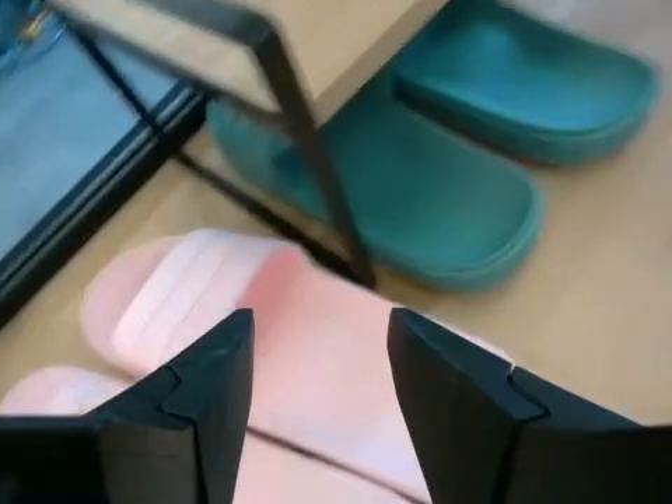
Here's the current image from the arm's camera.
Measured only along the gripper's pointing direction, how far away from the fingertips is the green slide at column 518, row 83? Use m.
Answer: 0.197
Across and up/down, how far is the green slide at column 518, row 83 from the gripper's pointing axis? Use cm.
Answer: right 13.9, up 6.1
